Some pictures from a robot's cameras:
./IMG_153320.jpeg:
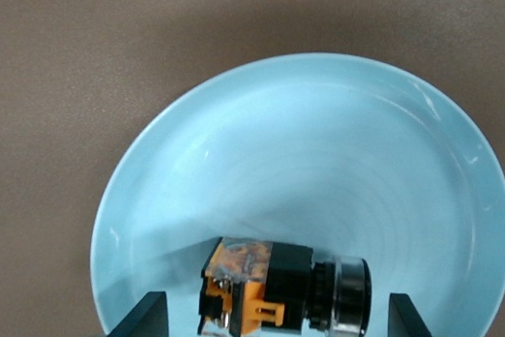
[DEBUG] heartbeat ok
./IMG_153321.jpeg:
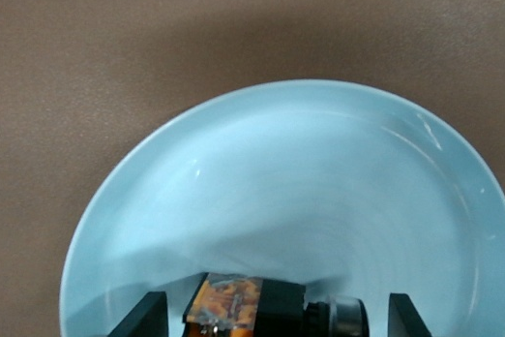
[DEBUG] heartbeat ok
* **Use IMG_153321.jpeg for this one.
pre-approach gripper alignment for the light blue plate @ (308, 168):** right: 1.3cm; up: 6.5cm
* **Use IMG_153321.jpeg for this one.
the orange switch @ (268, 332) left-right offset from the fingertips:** left: 0.1cm
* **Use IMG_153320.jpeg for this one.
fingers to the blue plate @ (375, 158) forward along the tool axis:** 1.0cm
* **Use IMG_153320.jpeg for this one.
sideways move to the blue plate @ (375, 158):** right: 4.4cm
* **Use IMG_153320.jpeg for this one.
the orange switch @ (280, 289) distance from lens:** 14.3cm
